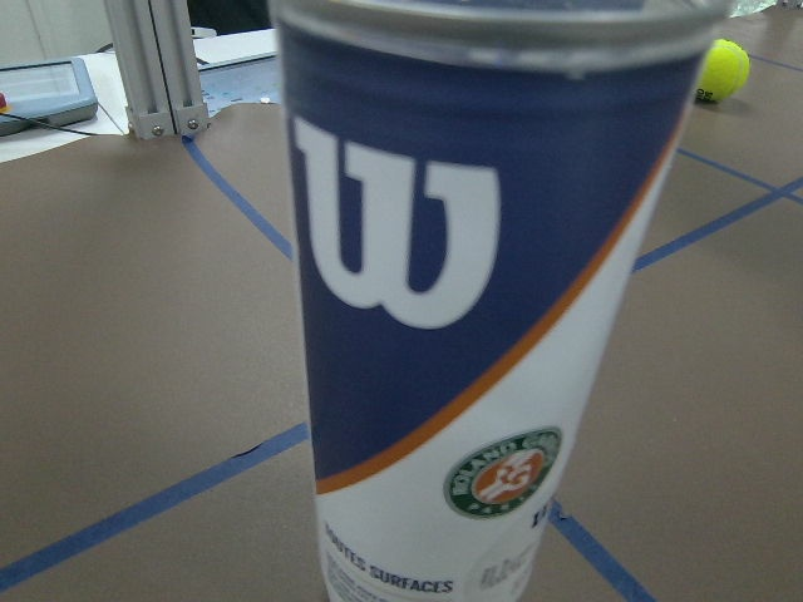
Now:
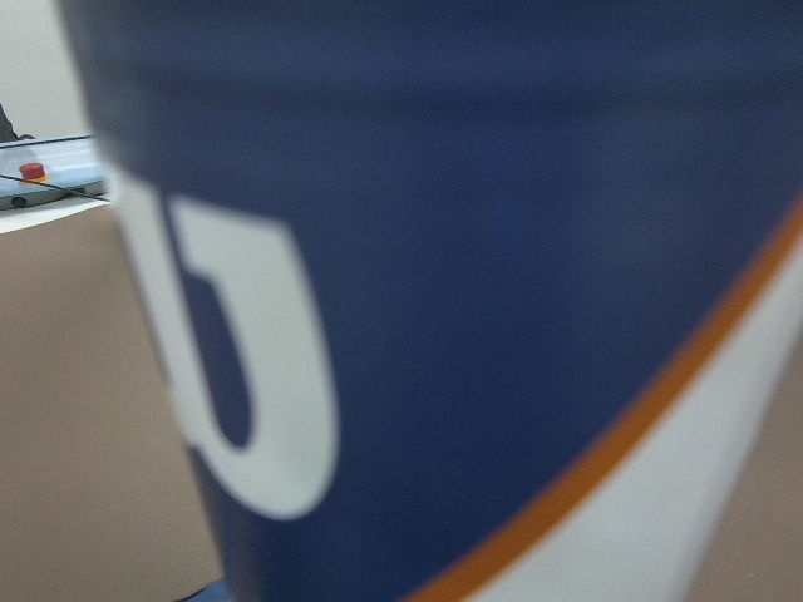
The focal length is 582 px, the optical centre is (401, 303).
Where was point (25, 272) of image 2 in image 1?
[31, 201]
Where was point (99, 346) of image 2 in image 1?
[122, 266]
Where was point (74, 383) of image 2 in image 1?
[108, 297]
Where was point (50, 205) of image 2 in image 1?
[18, 135]
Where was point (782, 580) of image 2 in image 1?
[696, 425]
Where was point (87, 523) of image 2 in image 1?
[150, 405]
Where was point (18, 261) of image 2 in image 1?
[20, 190]
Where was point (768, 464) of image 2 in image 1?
[690, 348]
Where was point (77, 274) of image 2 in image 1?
[82, 202]
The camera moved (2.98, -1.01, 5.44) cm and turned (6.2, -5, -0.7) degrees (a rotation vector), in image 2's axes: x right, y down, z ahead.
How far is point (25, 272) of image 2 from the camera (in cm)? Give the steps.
Match in image 1: (31, 201)
Lens distortion: small
With the camera's turn undone = (31, 201) rotated by (-6.2, 5, 0.7) degrees = (104, 264)
Parallax in x = 104 - 25 = 79 px
Pixels from centre = 104 - 401 = -297 px
Depth = (focal length * move right - pixels from centre * move ahead) / parallax = (582 * 2.98 - (-297) * 5.44) / 79 = (1734.36 - (-1615.68)) / 79 = 3350.04 / 79 = 42.4 cm
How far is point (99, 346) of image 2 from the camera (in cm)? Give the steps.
Match in image 1: (122, 266)
Lens distortion: small
With the camera's turn undone = (122, 266) rotated by (-6.2, 5, 0.7) degrees = (183, 326)
Parallax in x = 183 - 99 = 84 px
Pixels from centre = 183 - 401 = -218 px
Depth = (focal length * move right - pixels from centre * move ahead) / parallax = (582 * 2.98 - (-218) * 5.44) / 84 = (1734.36 - (-1185.92)) / 84 = 2920.28 / 84 = 34.8 cm
